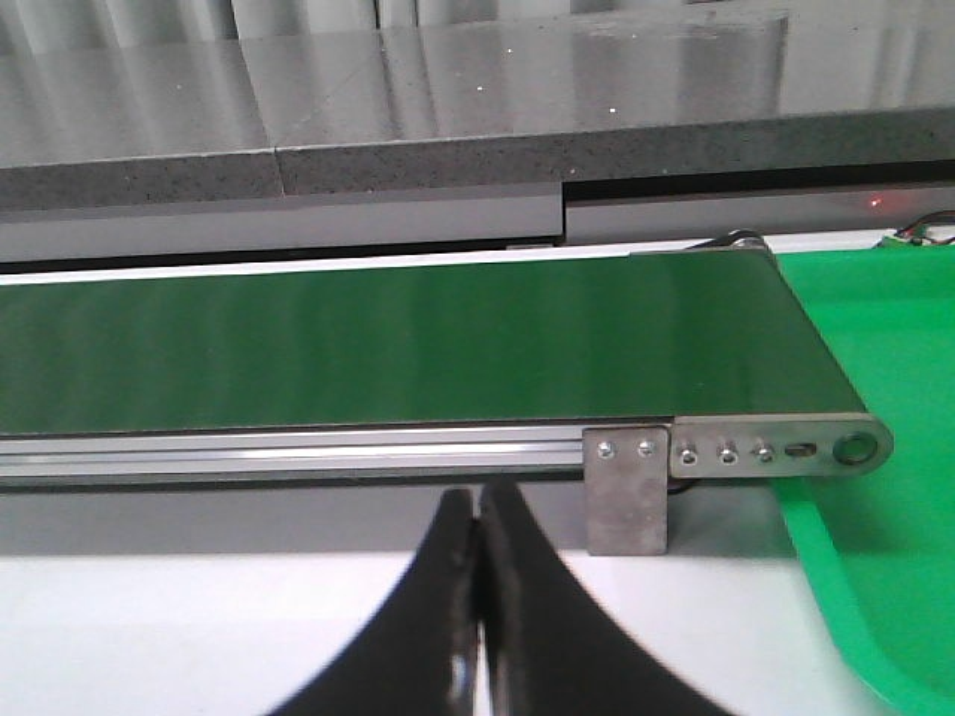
1. Which direction, left or right, do you sweep the metal bracket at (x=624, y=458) to get it closer to the gripper, as the camera sees it?
left
2. If the camera were level and pointing due south, would the metal bracket be toward the west or east?
west
